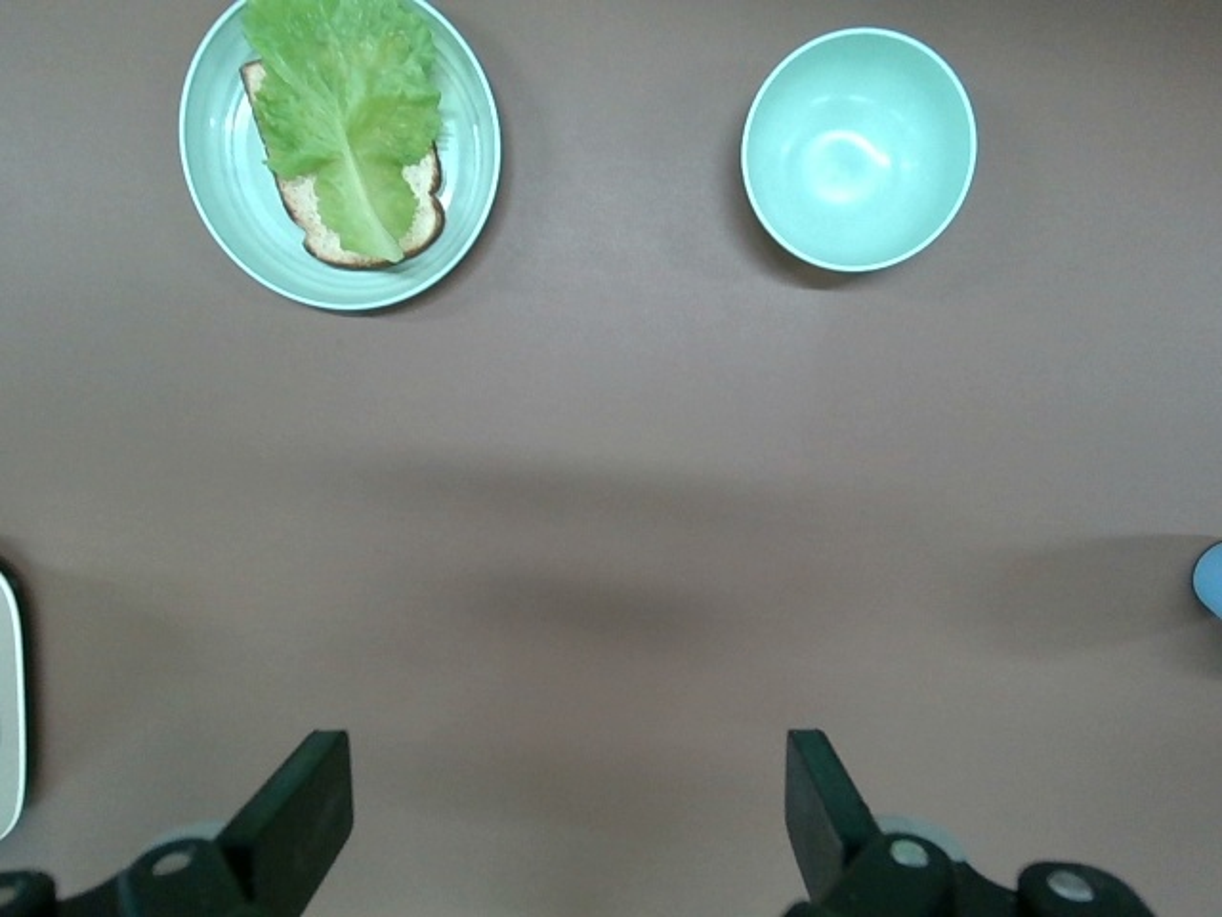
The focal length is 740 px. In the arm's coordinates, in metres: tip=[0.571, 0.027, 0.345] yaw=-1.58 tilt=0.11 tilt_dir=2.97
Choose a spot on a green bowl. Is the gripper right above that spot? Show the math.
Green bowl: at (860, 138)
Where the gripper would land: (610, 457)
Error right in the picture ≈ 0.162 m
Error up in the picture ≈ 0.203 m
Picture right, in the arm's axes = (cos(yaw), sin(yaw)) = (cos(-1.58), sin(-1.58)) = (-0.009, -1.000)
Picture up, in the arm's axes = (-sin(yaw), cos(yaw)) = (1.000, -0.009)
Move = error right × picture right + error up × picture up = 0.162 × (-0.009, -1.000) + 0.203 × (1.000, -0.009) = (0.202, -0.164) m
New position = tip + move = (0.571, 0.027) + (0.202, -0.164) = (0.773, -0.137) m
Length of the move = √(0.202² + (-0.164)²) = 0.260 m
Lined up (within 0.02 m)? 0.260 ≥ 0.02, so no
